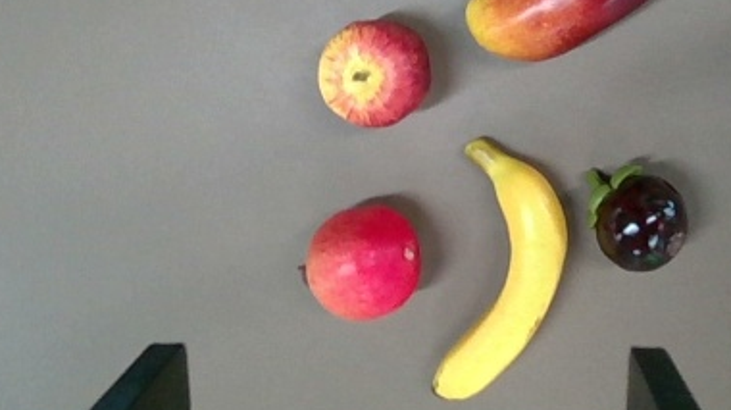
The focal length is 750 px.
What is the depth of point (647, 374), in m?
0.135
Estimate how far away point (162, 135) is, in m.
0.577
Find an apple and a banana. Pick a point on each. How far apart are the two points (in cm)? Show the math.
Apple: at (374, 72), depth ~ 46.3 cm
Banana: at (516, 270), depth ~ 49.7 cm
Gap in the image plane ~ 15.9 cm
Depth gap = 49.7 - 46.3 = 3.4 cm
Straight-line distance = sqrt(gap in the image plane**2 + depth gap**2) = sqrt(15.9**2 + 3.4**2) = 16.3 cm
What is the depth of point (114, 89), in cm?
57.9
